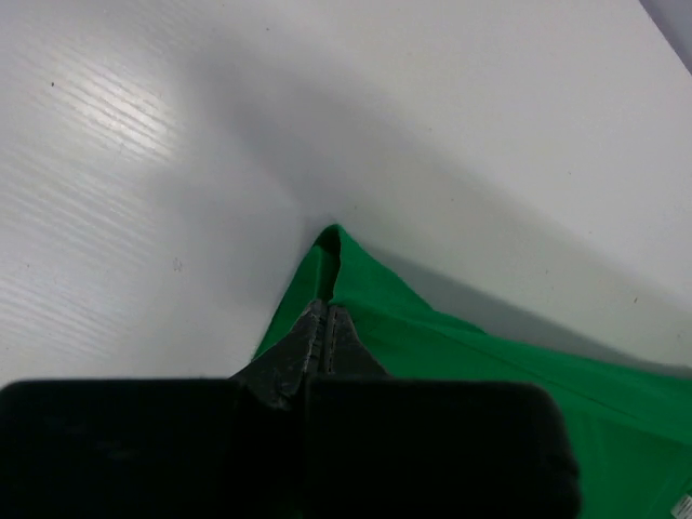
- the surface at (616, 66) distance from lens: 0.271 meters
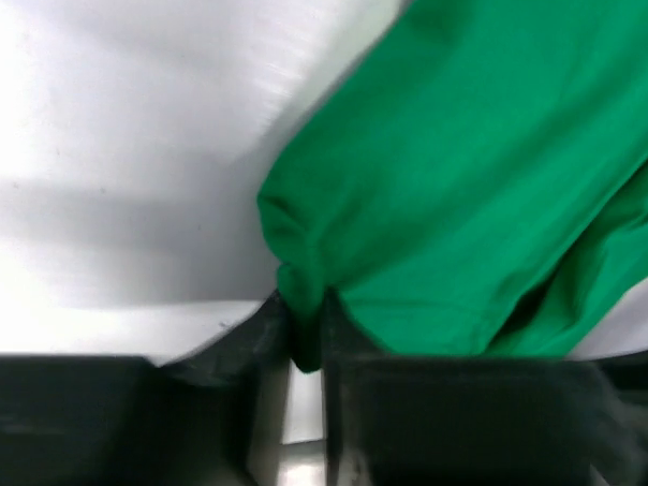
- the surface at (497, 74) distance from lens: 0.125 meters
